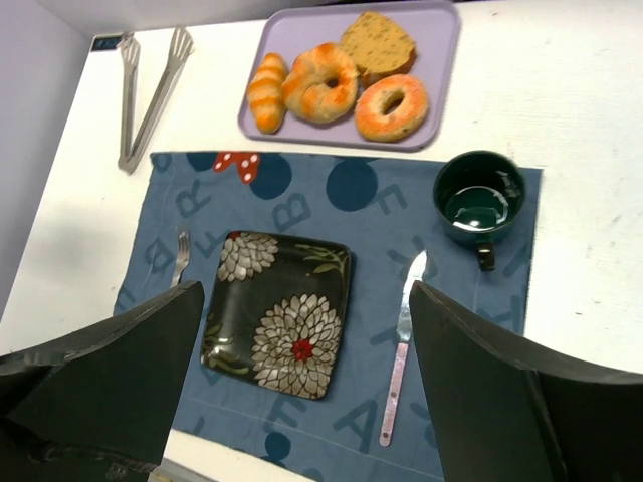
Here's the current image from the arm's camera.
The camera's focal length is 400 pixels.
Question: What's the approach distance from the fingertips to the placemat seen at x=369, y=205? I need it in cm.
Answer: Around 28.7 centimetres forward.

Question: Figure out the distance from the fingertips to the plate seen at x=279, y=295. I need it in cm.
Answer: 38.3 centimetres, roughly.

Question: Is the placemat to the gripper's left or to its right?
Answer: I'd say right.

